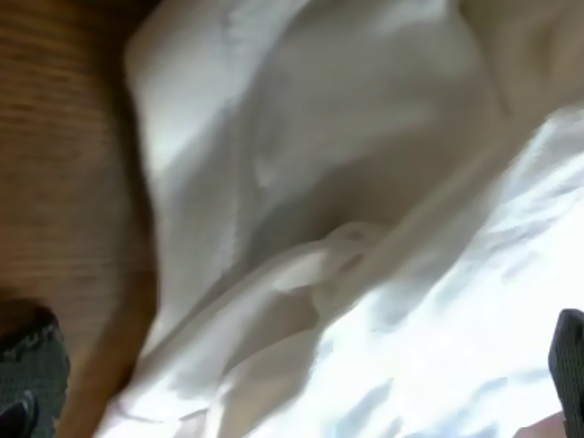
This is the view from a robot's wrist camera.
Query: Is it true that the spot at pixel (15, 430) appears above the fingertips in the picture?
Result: No
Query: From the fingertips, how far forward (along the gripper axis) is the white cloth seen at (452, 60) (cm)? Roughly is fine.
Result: 2 centimeters
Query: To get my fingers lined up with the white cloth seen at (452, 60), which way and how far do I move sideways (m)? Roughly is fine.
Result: Right by 0.03 meters
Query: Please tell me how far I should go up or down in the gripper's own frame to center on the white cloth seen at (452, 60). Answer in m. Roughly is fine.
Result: Up by 0.05 meters
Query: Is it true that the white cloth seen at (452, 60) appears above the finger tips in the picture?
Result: Yes
